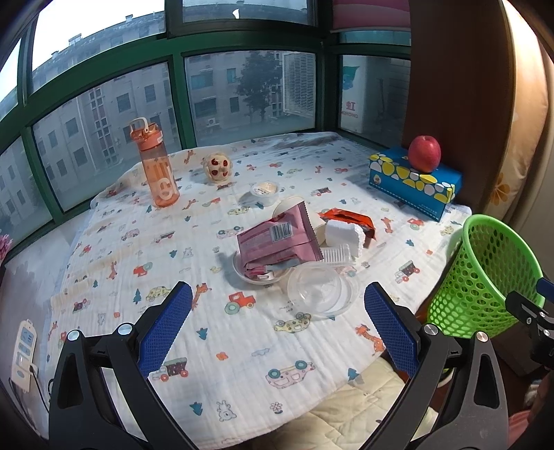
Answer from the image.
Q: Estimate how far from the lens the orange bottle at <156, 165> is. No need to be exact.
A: ~438 mm.
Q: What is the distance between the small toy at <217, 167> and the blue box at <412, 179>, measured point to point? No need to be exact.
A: ~484 mm.
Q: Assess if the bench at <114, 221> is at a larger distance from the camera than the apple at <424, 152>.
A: Yes.
